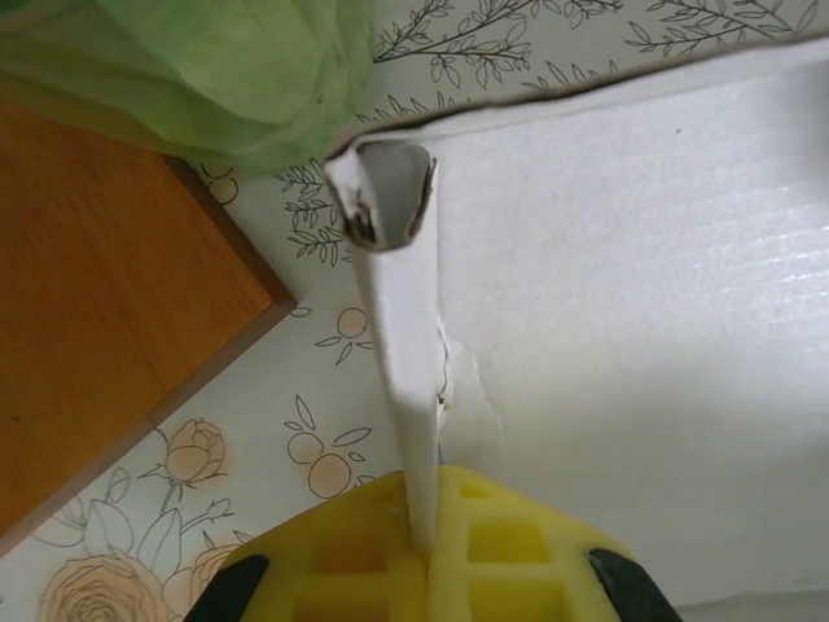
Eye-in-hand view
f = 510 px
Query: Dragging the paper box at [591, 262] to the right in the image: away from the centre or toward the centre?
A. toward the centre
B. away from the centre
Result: B.
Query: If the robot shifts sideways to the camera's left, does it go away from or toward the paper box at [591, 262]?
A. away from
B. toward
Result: A.
